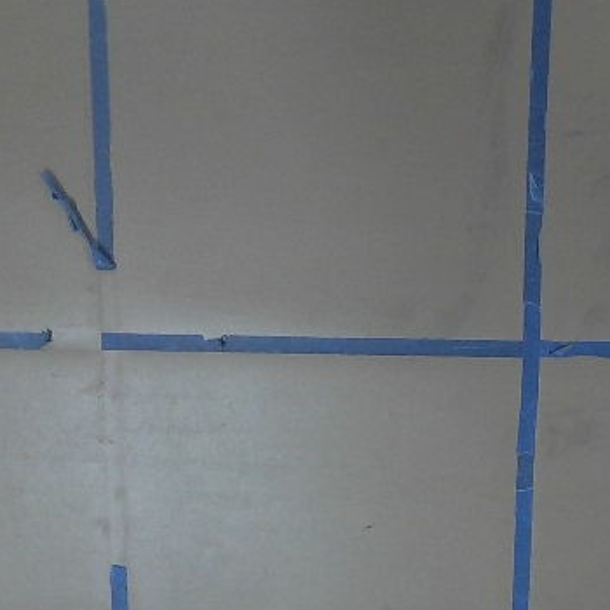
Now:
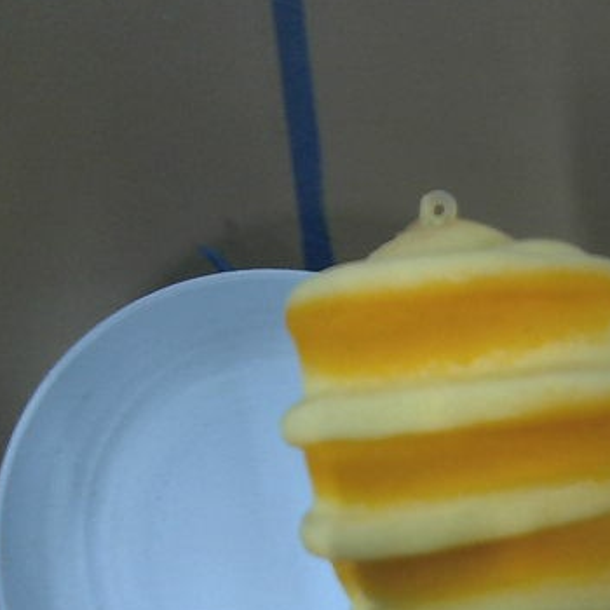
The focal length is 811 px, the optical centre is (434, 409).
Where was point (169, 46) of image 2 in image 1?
[25, 58]
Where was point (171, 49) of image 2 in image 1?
[26, 60]
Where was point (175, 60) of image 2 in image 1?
[27, 66]
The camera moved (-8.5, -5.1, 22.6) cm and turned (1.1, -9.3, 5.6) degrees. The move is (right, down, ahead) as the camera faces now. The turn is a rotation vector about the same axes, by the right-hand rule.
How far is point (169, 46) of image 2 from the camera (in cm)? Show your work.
Match in image 1: (25, 58)
Lens distortion: small
Without the rotation = (25, 58) rotated by (-1.1, 9.3, -5.6) degrees = (153, 131)
Parallax in y = 131 - 46 = 85 px
Pixels from centre = 131 - 409 = -278 px
Depth = (focal length * move down - pixels from centre * move ahead) / parallax = (811 * (-5.1) - (-278) * 22.6) / 85 = (-4136.1 - (-6282.8)) / 85 = 2146.7 / 85 = 25.3 cm
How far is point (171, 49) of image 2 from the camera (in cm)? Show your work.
Match in image 1: (26, 60)
Lens distortion: small
Without the rotation = (26, 60) rotated by (-1.1, 9.3, -5.6) degrees = (154, 133)
Parallax in y = 133 - 49 = 84 px
Pixels from centre = 133 - 409 = -276 px
Depth = (focal length * move down - pixels from centre * move ahead) / parallax = (811 * (-5.1) - (-276) * 22.6) / 84 = (-4136.1 - (-6237.6)) / 84 = 2101.5 / 84 = 25.0 cm
